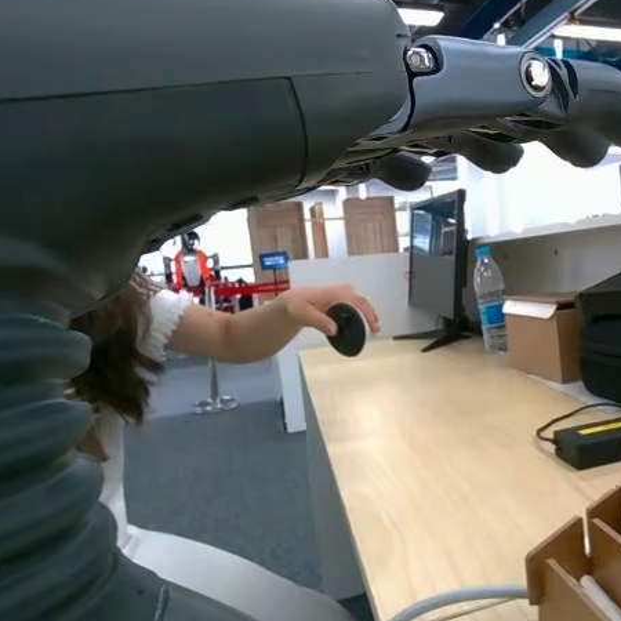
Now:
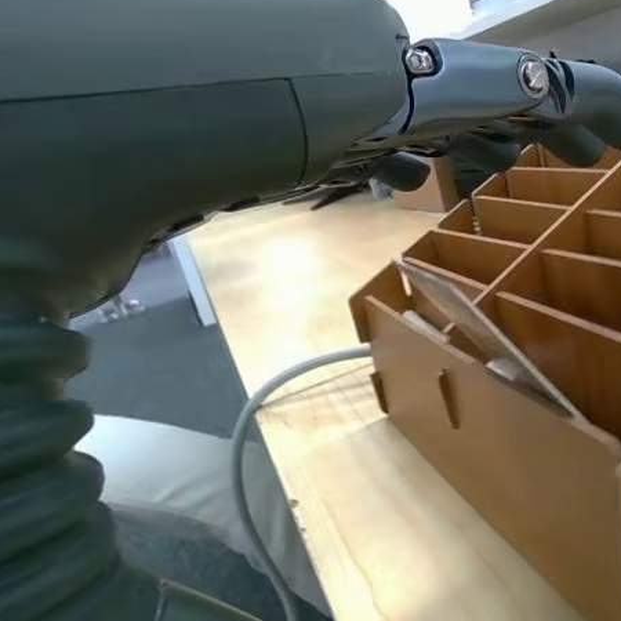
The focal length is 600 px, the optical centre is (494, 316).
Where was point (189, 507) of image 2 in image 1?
out of view
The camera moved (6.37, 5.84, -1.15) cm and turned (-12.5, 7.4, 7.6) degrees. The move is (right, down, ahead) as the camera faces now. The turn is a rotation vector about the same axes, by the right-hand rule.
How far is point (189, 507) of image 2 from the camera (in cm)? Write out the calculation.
Same point in image 1: out of view, so can't triangulate
Depth by eye ≈ 83.3 cm
